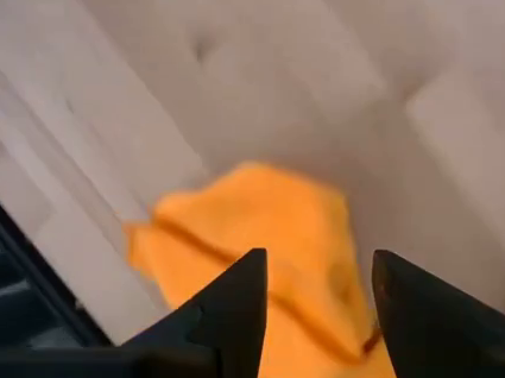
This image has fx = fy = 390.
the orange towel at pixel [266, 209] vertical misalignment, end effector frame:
Down: 47 mm.
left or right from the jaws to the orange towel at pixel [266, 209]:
Left.
